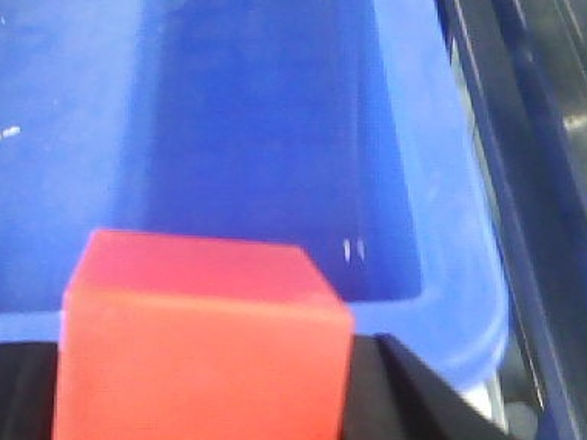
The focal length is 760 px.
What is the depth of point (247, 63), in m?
0.481
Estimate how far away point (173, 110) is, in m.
0.467
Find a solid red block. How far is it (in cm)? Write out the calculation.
Position in the image: (205, 348)
Opposite edges: (58, 390), (340, 415)
Apparent size = sqrt((340 - 58)^2 + (415 - 390)^2) = 283 px
True size: about 3.2 cm
Depth = focal length * true size / apparent size = 760 * 3.2 / 283 = 8.6 cm
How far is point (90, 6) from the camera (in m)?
0.543
